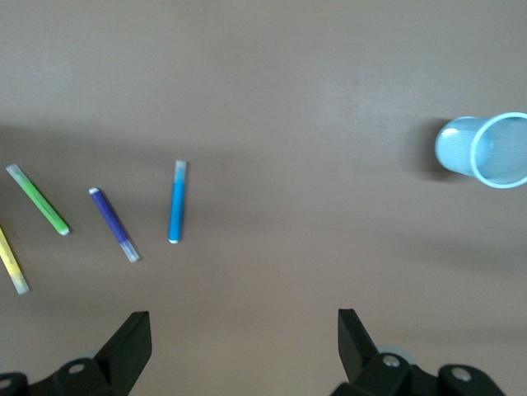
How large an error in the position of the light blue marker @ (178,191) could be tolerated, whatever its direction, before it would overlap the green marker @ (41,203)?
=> About 16.7 centimetres
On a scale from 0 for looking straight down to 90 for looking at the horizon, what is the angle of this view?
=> About 13 deg
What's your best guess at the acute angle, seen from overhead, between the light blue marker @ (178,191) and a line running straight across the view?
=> About 82 deg
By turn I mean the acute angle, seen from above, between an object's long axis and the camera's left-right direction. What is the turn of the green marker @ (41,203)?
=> About 53 deg
